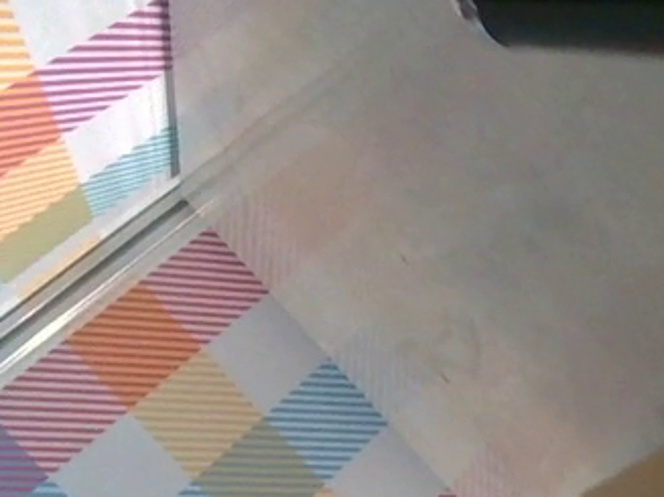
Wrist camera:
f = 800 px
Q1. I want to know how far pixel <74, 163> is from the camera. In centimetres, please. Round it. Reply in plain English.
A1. The range from the camera to pixel <74, 163> is 57 centimetres.

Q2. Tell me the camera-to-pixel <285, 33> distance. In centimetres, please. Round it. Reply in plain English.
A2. In camera coordinates, pixel <285, 33> has a depth of 37 centimetres.

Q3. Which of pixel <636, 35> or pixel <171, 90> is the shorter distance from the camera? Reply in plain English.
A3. Of pixel <636, 35> and pixel <171, 90>, the lower depth value goes to pixel <636, 35>.

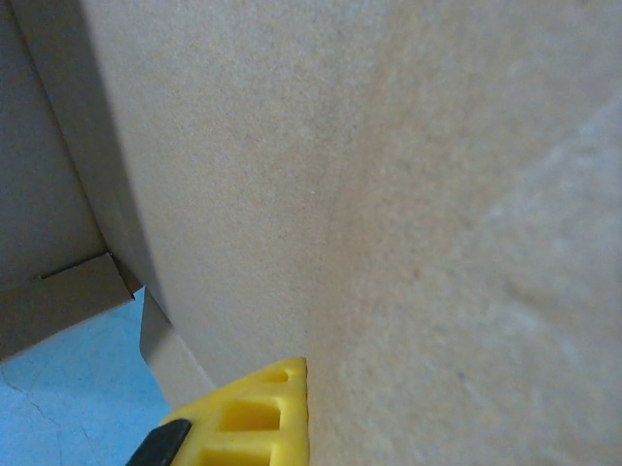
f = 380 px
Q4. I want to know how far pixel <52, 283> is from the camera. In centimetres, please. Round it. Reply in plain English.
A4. The range from the camera to pixel <52, 283> is 27 centimetres.

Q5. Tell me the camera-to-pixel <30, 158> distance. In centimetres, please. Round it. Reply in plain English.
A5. In camera coordinates, pixel <30, 158> has a depth of 22 centimetres.

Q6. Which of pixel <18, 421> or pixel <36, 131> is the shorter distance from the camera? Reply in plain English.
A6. Of pixel <18, 421> and pixel <36, 131>, the lower depth value goes to pixel <36, 131>.

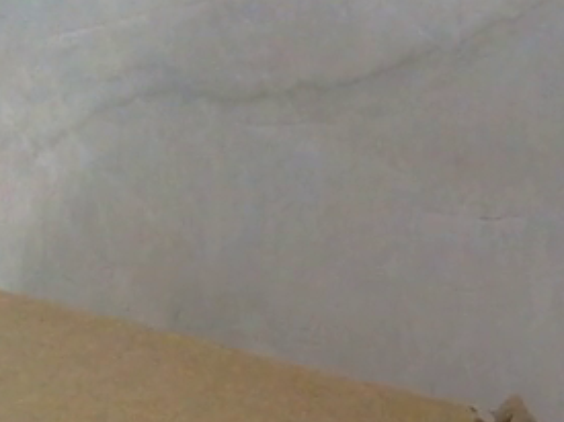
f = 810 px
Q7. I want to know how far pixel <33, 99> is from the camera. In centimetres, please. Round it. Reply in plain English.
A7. The range from the camera to pixel <33, 99> is 43 centimetres.

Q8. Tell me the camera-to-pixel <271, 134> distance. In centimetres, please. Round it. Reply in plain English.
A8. In camera coordinates, pixel <271, 134> has a depth of 35 centimetres.

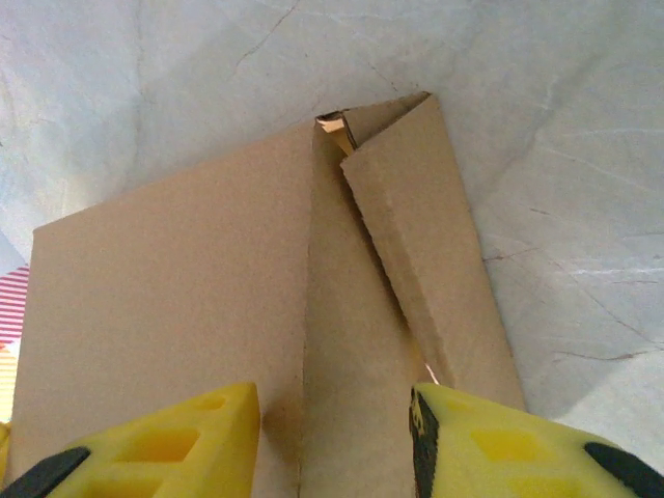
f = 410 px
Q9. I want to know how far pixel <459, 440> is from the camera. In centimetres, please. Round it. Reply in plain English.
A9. The range from the camera to pixel <459, 440> is 7 centimetres.

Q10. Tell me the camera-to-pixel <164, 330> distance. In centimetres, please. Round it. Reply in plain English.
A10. In camera coordinates, pixel <164, 330> has a depth of 15 centimetres.

